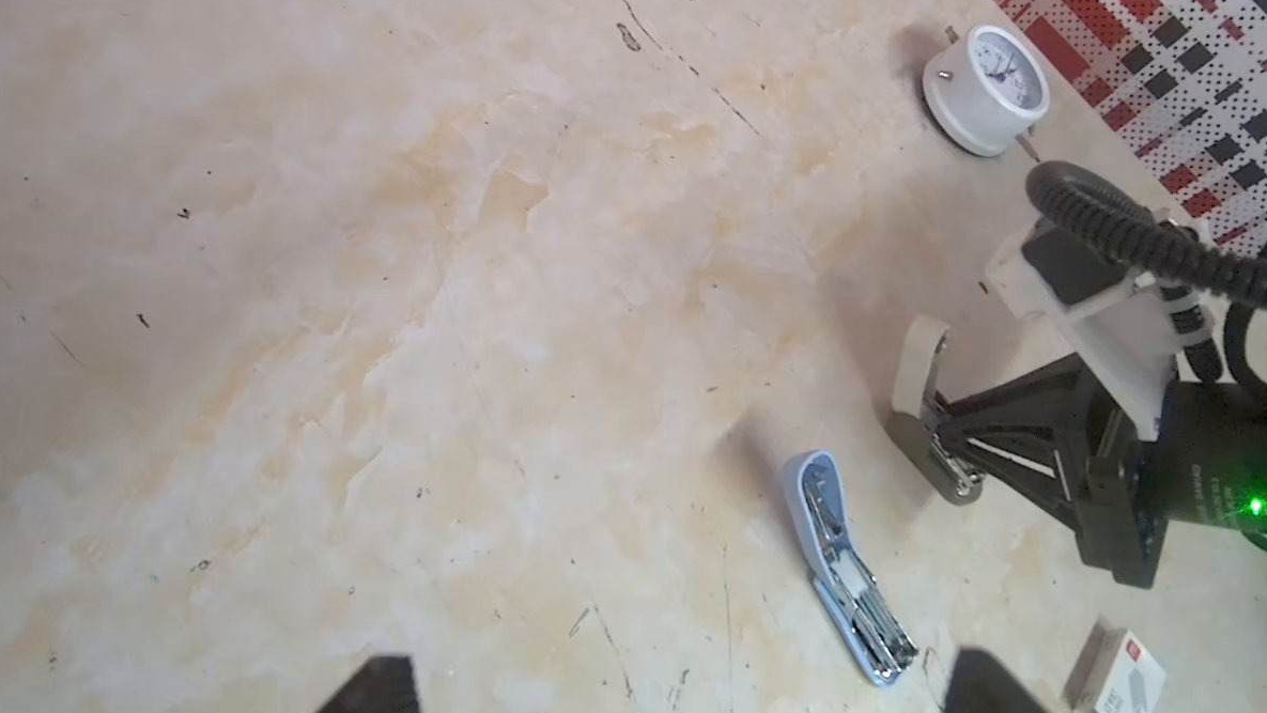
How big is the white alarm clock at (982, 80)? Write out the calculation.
Actual size ~ 7.9 cm
Endpoints: (950, 45), (1026, 129)
Size in the image = sqrt((1026 - 950)**2 + (129 - 45)**2) = 113 px
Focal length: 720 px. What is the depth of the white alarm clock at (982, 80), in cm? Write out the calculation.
Distance from the camera = focal length * actual size / size in the image = 720 * 7.9 / 113 = 50.3 cm
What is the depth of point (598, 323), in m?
0.37
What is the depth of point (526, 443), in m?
0.33
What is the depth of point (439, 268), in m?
0.35
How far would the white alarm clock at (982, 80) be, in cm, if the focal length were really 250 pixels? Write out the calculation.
Distance from the camera = focal length * actual size / size in the image = 250 * 7.9 / 113 = 17.5 cm
